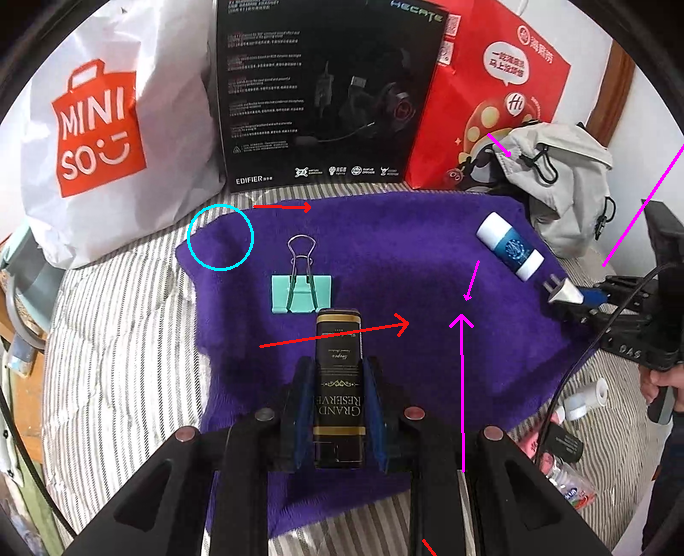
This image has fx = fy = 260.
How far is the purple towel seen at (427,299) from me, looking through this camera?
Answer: about 20.5 cm
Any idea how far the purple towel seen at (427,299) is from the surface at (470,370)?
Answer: about 6.7 cm
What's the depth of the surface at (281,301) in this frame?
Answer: about 17.9 cm
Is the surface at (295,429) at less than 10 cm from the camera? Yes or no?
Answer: yes
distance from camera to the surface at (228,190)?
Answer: about 25.4 cm
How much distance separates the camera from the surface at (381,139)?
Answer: about 24.7 cm
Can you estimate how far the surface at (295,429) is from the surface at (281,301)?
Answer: about 11.7 cm
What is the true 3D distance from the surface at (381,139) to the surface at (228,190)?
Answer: about 17.5 cm
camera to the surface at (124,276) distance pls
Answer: about 18.9 cm
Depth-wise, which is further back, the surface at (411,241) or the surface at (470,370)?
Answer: the surface at (411,241)
